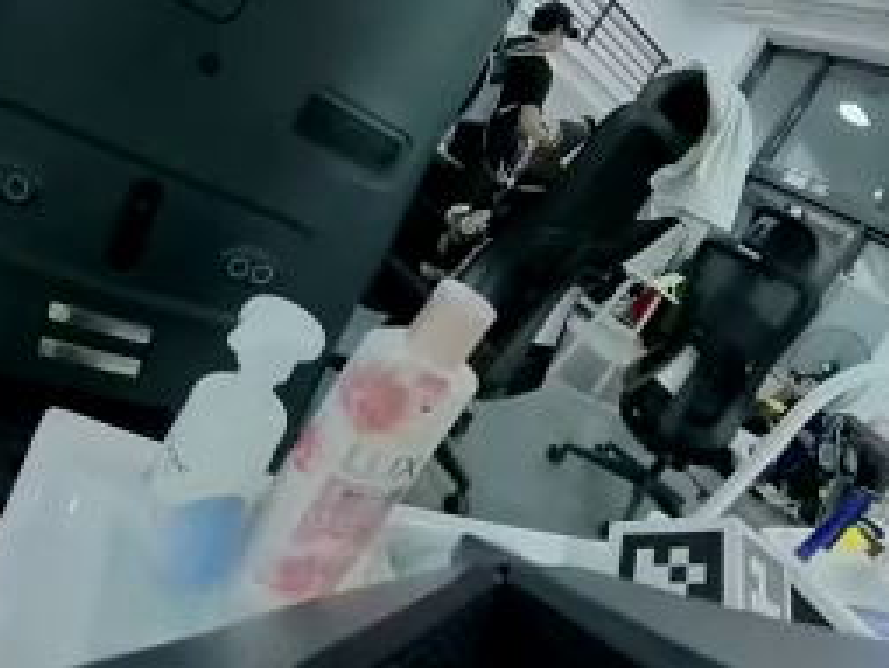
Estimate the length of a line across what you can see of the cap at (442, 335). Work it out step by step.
Actual span ~ 3.9 cm
Edges: (423, 362), (475, 291)
Span in the image = sqrt((475 - 423)**2 + (362 - 291)**2) = 88 px
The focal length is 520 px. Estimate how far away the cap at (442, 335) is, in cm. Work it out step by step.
Distance from the camera = focal length * actual span / span in the image = 520 * 3.9 / 88 = 23.0 cm
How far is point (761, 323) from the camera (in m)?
1.48
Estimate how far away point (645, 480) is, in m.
1.85
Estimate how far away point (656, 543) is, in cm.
23.8
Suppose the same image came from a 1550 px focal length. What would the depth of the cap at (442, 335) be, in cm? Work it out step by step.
Distance from the camera = focal length * actual span / span in the image = 1550 * 3.9 / 88 = 68.7 cm
